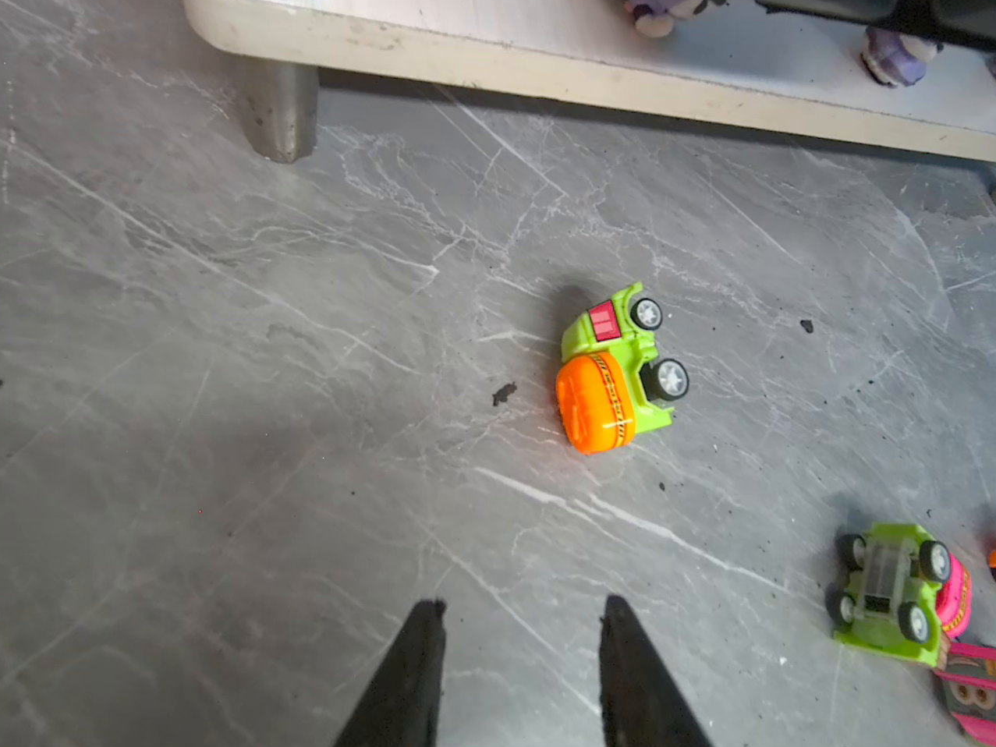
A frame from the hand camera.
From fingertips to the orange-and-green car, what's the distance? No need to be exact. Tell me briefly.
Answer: About 0.09m straight-line.
